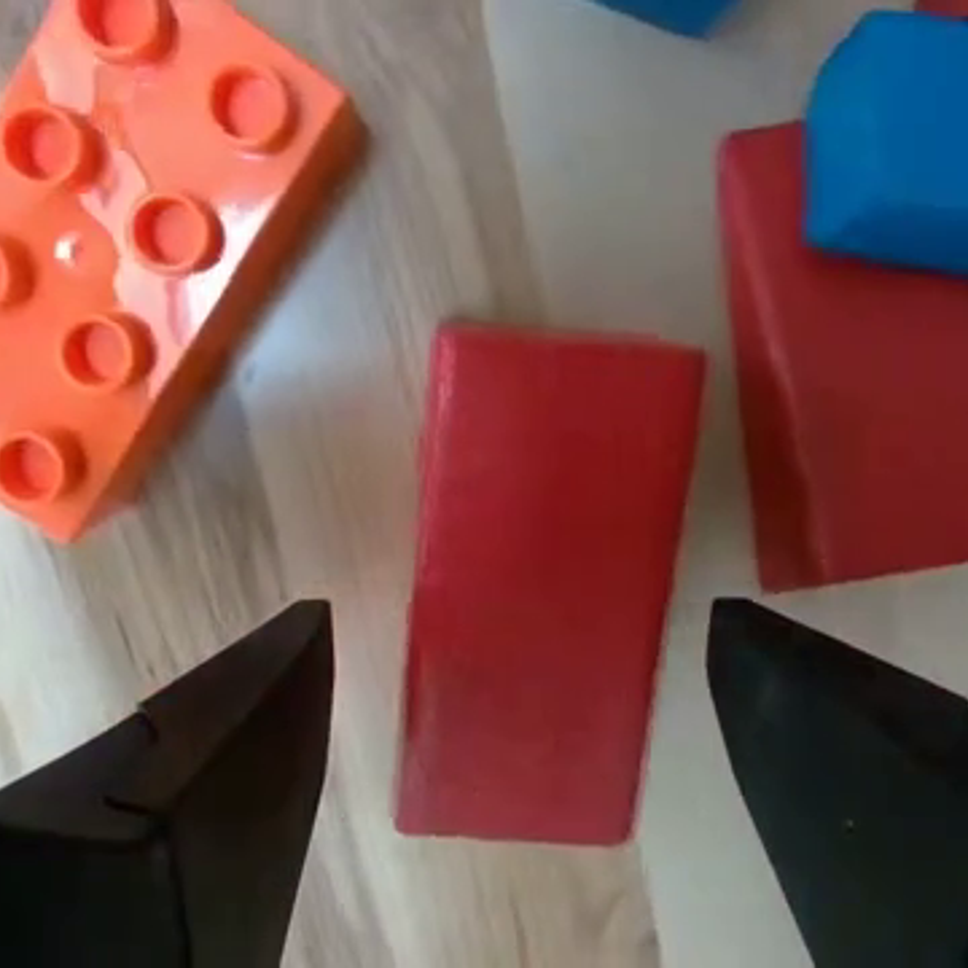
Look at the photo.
<question>If the smooth red block @ (544,582) were mistakenly moved to exactly where the orange studded brick @ (108,243) is, would it shift to the left or right?</question>
<answer>Left.</answer>
<question>Suppose the orange studded brick @ (108,243) was accidentally set down in the smooth red block @ (544,582)'s spot. To return it, should it go right or left in this view?</question>
<answer>Left.</answer>
